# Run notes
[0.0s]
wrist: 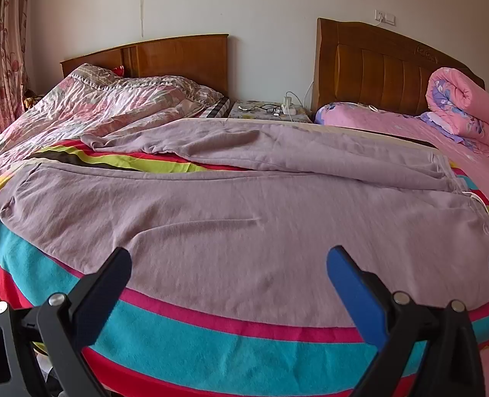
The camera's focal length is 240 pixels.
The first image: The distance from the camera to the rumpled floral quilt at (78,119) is one thousand one hundred twenty-three millimetres.
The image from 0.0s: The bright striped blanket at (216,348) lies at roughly one hundred sixty-four millimetres from the camera.
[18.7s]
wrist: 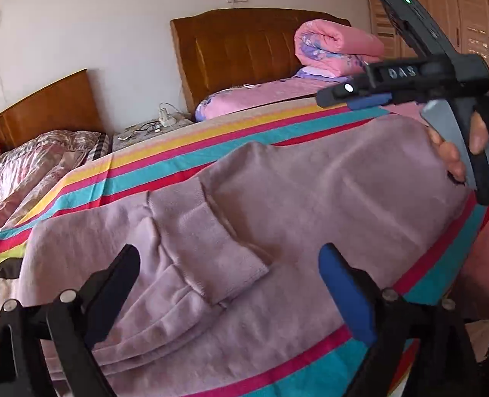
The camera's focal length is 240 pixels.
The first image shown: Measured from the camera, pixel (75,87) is one thousand two hundred eighteen millimetres away.
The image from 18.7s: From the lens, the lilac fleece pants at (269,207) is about two hundred seventy-six millimetres away.
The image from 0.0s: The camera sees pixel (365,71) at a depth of one thousand two hundred fifty-nine millimetres.
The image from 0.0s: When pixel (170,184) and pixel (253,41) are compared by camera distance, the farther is pixel (253,41).
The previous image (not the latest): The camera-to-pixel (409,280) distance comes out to two hundred twelve millimetres.
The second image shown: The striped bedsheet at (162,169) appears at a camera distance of three hundred ninety-four millimetres.
